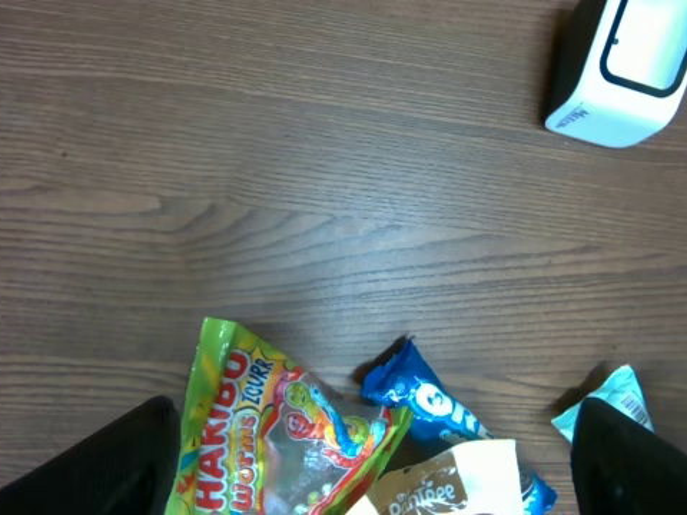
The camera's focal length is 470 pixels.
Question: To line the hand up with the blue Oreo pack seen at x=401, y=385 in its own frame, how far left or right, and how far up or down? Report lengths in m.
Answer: right: 0.024 / down: 0.166

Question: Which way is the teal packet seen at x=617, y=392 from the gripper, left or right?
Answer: right

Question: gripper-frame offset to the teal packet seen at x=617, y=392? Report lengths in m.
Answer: right: 0.216 / down: 0.210 / forward: 0.241

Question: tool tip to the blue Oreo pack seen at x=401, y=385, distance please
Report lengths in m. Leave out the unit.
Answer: 0.261

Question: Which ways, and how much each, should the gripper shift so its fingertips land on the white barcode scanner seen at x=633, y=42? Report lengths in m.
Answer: right: 0.199 / up: 0.067 / forward: 0.315

